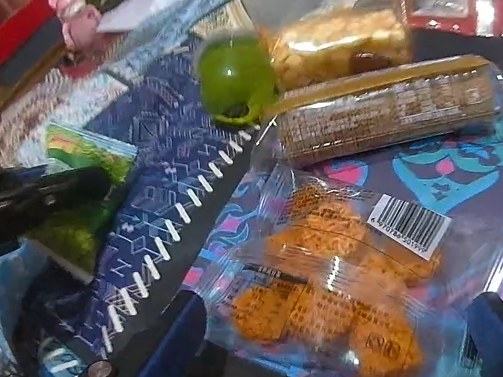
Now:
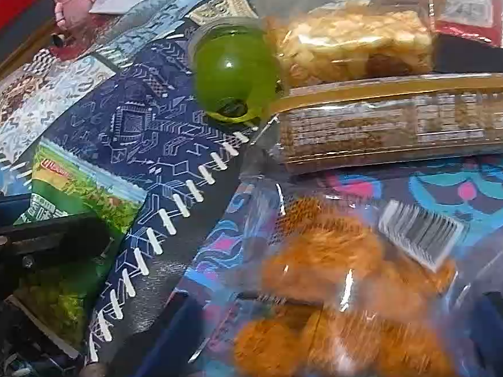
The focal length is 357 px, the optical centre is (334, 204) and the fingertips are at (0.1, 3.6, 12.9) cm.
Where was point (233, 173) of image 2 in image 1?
[240, 169]
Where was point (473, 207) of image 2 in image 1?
[451, 179]
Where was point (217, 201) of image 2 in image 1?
[224, 190]
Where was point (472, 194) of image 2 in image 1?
[449, 169]
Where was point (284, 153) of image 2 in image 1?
[286, 149]
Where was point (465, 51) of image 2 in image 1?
[445, 41]
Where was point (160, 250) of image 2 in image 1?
[178, 237]
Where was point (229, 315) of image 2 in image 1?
[234, 284]
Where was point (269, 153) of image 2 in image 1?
[273, 151]
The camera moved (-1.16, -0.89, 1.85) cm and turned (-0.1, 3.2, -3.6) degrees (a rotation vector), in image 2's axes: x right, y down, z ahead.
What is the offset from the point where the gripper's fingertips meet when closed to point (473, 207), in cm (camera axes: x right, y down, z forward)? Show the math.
In image 1: (451, 179)
Lens distortion: too large to triangulate
Estimated depth ≈ 13.3 cm
Right of the camera ≈ 5.5 cm
Down from the camera ≈ 0.1 cm
From the fingertips = (right, down, depth) − fingertips = (5.5, 0.1, 13.3) − (0.1, 3.6, 12.9) = (5.4, -3.5, 0.4) cm
Would closing now pinch that exact spot? no
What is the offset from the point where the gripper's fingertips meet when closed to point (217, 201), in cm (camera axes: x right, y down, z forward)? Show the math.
In image 1: (224, 190)
Lens distortion: too large to triangulate
Estimated depth ≈ 14.2 cm
Right of the camera = (x − centre x) × depth / focal length = (217 − 334) × 14.2 / 357 = -4.7 cm
Down from the camera = (y − centre y) × depth / focal length = (201 − 204) × 14.2 / 357 = -0.1 cm
From the fingertips = (right, down, depth) − fingertips = (-4.7, -0.1, 14.2) − (0.1, 3.6, 12.9) = (-4.8, -3.7, 1.3) cm
Would closing now pinch that exact spot? no
